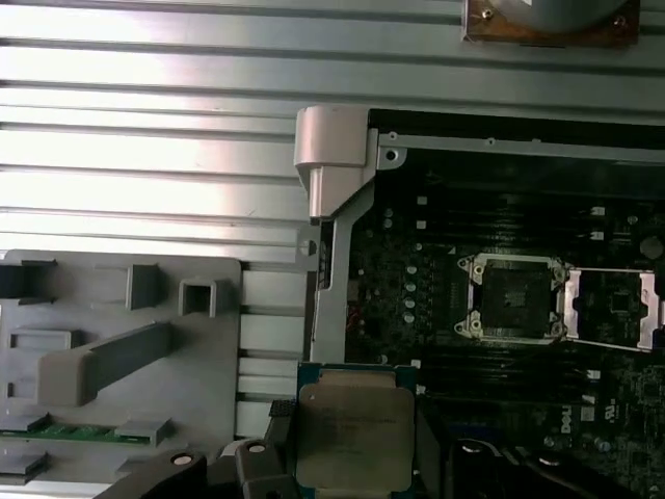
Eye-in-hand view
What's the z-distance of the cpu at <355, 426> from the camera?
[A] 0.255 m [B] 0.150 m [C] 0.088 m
B
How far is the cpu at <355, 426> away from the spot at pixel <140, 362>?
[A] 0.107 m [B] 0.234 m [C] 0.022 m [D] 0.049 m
B
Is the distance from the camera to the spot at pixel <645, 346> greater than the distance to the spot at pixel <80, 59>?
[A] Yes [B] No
B
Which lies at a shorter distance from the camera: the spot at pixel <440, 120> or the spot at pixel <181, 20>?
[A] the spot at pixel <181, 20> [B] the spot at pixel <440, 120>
B
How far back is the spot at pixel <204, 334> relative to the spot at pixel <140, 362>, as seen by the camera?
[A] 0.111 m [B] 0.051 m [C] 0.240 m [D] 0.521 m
B
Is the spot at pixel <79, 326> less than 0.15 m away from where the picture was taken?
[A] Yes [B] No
B
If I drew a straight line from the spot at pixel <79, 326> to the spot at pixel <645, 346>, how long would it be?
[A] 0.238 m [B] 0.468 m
B
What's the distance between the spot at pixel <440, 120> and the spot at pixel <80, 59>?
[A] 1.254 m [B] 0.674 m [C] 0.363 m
C
